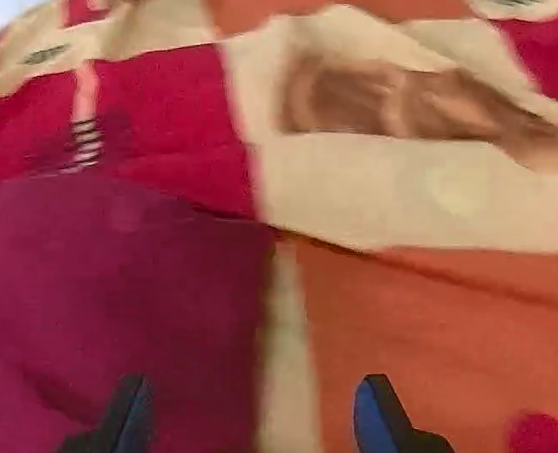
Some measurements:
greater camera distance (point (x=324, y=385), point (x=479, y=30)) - Point (x=479, y=30)
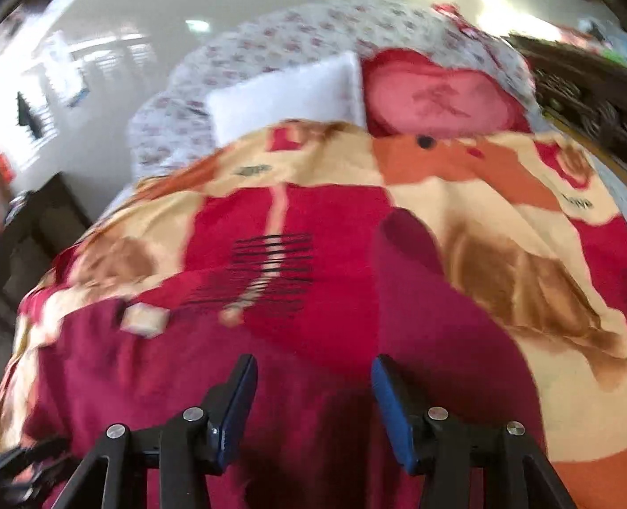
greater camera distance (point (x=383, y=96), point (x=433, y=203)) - Point (x=383, y=96)
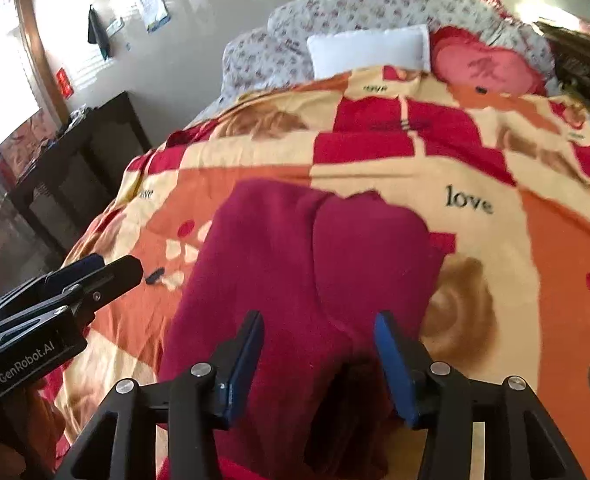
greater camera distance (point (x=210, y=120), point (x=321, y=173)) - Point (x=210, y=120)
